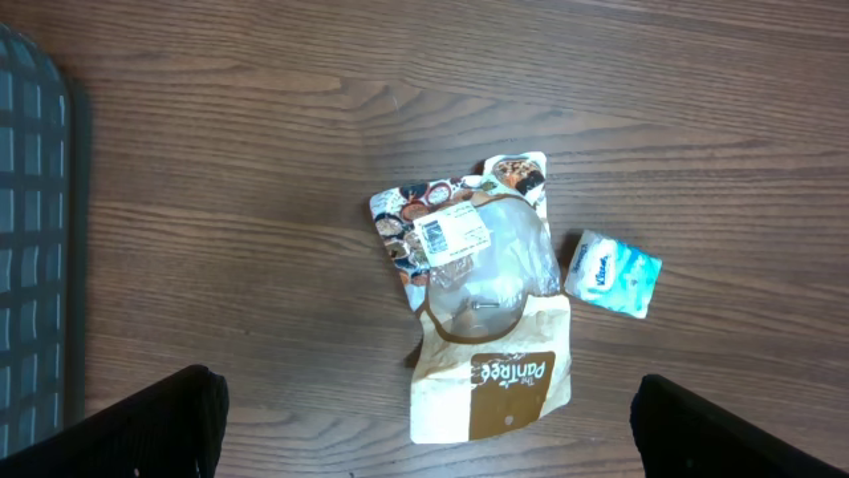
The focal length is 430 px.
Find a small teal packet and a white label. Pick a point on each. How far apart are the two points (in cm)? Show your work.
Small teal packet: pixel (612, 279), depth ~ 33.2 cm
White label: pixel (453, 231), depth ~ 31.7 cm
Difference in the image plane ~ 12.9 cm
Depth difference = 33.2 - 31.7 = 1.5 cm
Distance = sqrt(difference in the image plane**2 + depth difference**2) = sqrt(12.9**2 + 1.5**2) = 13.0 cm
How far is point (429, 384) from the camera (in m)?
0.321
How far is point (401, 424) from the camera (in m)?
0.374
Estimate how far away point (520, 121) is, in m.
0.364
